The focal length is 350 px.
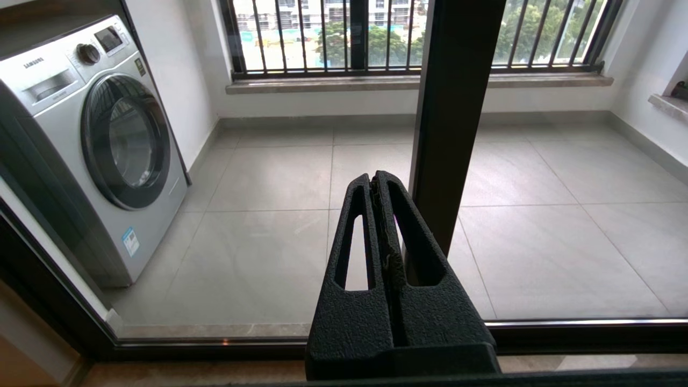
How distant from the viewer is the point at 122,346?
112.4 centimetres

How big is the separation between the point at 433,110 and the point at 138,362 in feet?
3.951

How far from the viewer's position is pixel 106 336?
43.14 inches

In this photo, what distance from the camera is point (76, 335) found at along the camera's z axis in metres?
1.036

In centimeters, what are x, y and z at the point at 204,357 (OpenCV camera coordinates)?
(-45.5, 52.6, 111.5)

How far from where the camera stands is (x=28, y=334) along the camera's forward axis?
0.887 m

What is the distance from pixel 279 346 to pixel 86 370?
619mm

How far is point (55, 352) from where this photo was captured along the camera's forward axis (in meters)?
0.975

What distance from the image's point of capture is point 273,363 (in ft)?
3.612

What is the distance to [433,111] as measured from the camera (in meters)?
0.547

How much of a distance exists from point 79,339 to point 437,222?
1.129m

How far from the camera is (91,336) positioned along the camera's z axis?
1070 mm

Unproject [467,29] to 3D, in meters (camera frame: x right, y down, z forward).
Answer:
(0.166, -0.224, 0.463)

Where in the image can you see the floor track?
(537, 328)
